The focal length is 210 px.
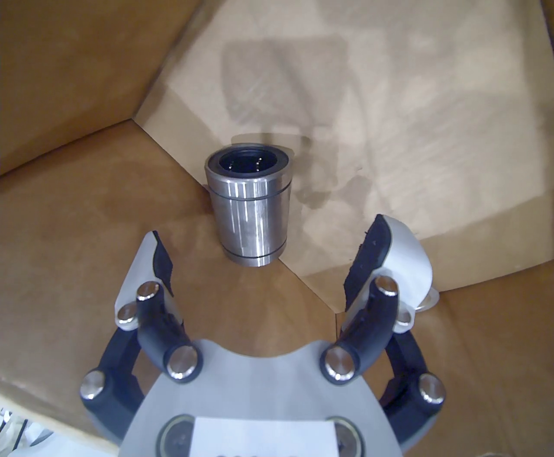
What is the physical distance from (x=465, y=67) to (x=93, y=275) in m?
0.210

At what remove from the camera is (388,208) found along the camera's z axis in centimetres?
15.0

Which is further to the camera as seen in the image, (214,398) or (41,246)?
(41,246)

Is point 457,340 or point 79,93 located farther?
point 457,340

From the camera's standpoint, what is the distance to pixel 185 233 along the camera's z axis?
143mm

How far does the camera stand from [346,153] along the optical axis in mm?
133

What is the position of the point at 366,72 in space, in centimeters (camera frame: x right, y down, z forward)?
(5.2, -7.9, 10.3)

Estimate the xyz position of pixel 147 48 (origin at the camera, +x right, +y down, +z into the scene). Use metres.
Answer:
(-0.059, -0.085, 0.095)

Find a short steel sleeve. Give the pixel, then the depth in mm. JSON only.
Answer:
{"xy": [248, 207], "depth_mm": 118}

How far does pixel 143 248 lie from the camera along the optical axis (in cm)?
10.3

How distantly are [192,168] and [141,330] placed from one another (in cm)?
12.4

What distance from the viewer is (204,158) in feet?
0.511

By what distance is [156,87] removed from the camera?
0.130 metres

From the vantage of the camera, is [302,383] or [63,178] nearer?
[302,383]

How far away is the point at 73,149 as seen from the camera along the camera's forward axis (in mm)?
109

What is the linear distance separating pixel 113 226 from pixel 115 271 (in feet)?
0.084

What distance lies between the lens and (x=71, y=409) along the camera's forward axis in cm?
7.1
